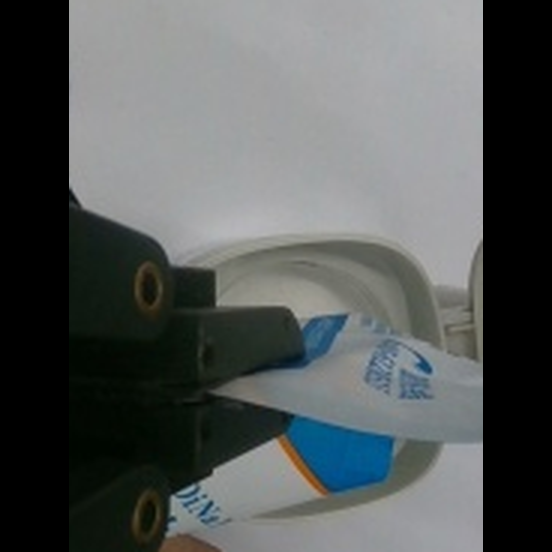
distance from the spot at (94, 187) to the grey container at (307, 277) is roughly 0.109m
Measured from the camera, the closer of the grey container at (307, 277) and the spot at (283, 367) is the spot at (283, 367).
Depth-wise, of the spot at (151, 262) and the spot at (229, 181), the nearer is the spot at (151, 262).
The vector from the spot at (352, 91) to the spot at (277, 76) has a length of 0.032m.
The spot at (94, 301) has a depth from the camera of 0.067m.
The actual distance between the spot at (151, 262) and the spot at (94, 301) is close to 0.012m.
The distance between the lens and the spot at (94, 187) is 0.256m.
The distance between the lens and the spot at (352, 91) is 0.277m.
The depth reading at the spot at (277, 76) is 0.270m.
